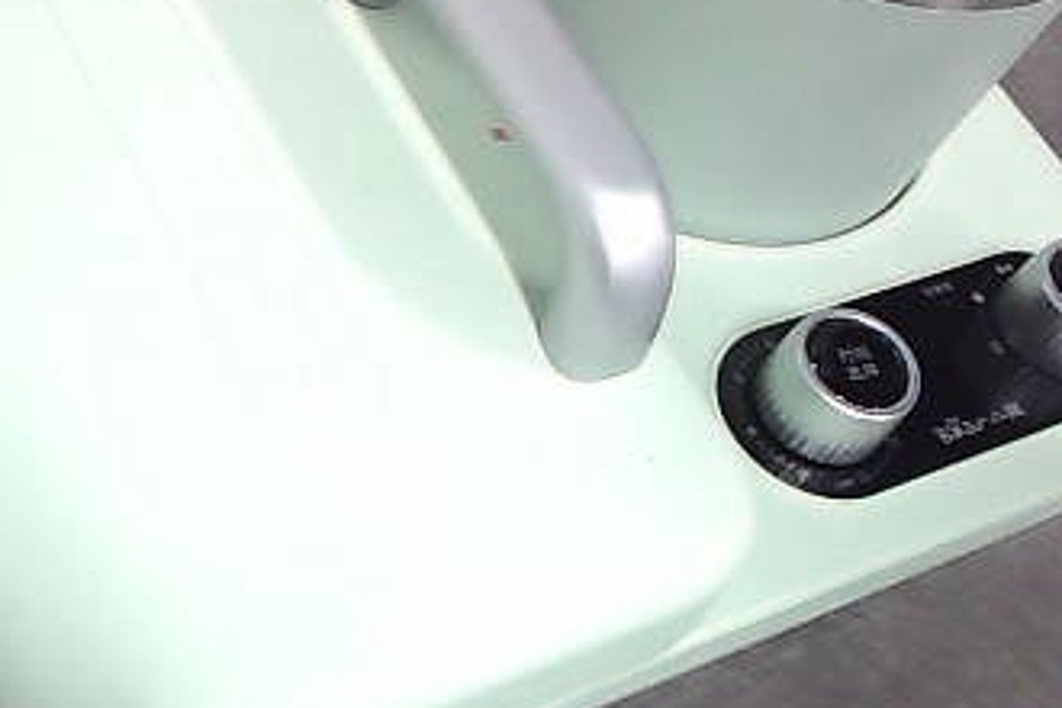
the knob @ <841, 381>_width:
32 mm
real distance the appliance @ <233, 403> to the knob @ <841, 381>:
148 mm
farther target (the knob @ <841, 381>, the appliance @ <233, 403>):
the knob
